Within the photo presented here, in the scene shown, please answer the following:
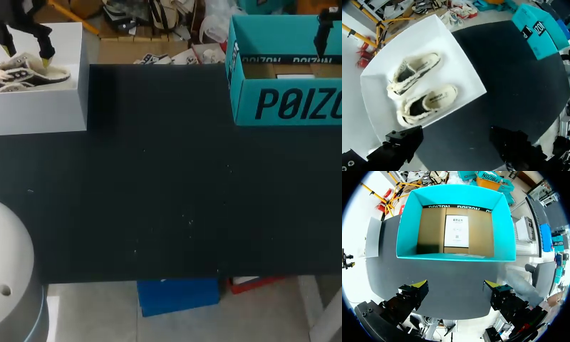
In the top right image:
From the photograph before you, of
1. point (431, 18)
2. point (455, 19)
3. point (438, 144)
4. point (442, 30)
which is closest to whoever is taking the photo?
point (431, 18)

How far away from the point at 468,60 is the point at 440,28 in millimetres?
198

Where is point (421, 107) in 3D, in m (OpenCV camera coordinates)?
(-0.112, 0.071, 0.279)

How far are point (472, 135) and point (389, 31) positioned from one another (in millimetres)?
1987

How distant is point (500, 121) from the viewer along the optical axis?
327mm

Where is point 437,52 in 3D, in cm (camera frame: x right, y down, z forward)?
(-7.2, -12.9, 34.5)

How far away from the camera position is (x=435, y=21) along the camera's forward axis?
0.261m

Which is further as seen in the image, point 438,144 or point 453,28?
point 453,28

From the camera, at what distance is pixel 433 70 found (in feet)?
1.087

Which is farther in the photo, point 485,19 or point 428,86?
point 485,19

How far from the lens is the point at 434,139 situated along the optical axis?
0.326 m

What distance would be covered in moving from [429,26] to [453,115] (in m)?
0.340

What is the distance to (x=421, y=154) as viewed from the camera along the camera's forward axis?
1.046 ft

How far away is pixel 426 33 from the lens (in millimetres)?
299

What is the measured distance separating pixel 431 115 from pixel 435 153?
210 mm

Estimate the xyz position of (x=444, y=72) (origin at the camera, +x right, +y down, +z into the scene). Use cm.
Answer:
(-4.4, -4.9, 35.1)

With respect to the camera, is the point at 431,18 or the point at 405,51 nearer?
the point at 431,18

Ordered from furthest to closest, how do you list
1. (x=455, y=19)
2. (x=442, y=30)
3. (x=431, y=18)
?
(x=455, y=19), (x=442, y=30), (x=431, y=18)

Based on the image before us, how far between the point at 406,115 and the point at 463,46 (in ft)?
1.112

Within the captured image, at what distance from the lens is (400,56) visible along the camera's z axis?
0.331 meters

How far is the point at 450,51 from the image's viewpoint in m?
0.353

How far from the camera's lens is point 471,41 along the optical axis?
367 mm

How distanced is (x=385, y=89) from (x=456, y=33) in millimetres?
409
